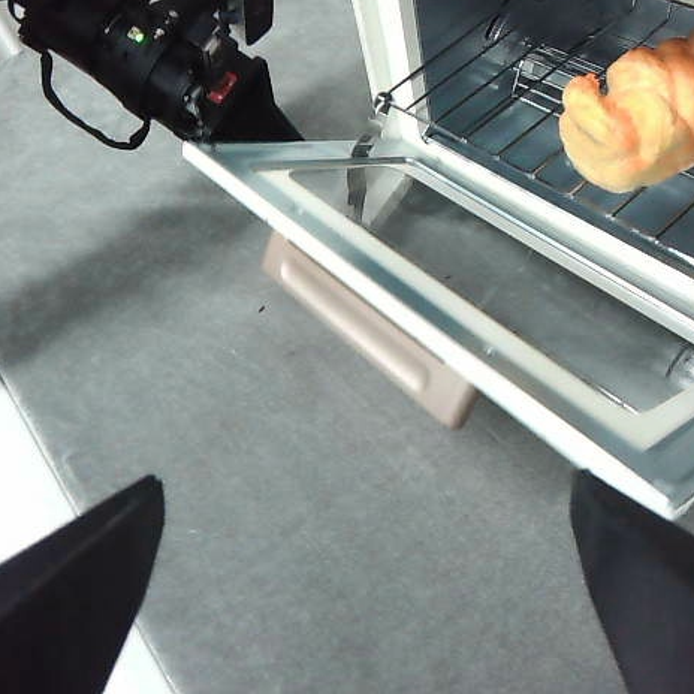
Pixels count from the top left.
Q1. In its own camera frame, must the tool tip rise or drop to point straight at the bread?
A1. Shift up.

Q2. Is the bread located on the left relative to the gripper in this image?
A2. nope

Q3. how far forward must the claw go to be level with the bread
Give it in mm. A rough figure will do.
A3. Estimated 209 millimetres.

